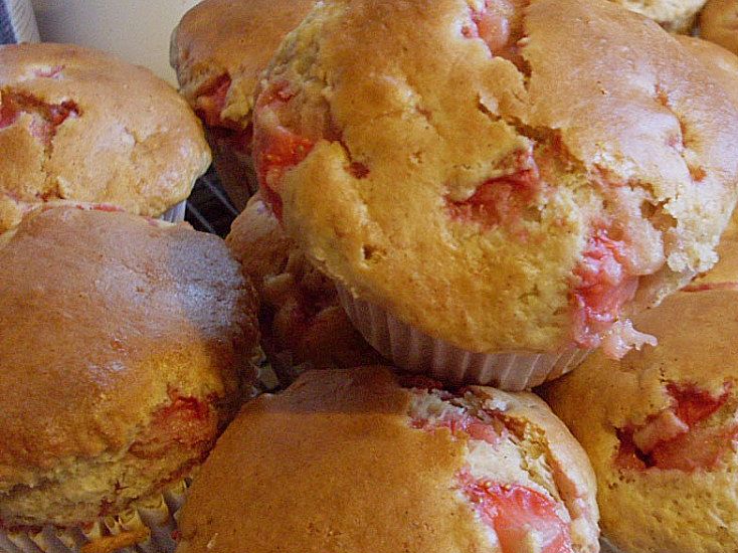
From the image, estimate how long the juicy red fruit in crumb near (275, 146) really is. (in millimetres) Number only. 24
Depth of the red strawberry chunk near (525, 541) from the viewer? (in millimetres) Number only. 211
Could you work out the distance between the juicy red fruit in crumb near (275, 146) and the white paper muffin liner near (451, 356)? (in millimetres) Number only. 52
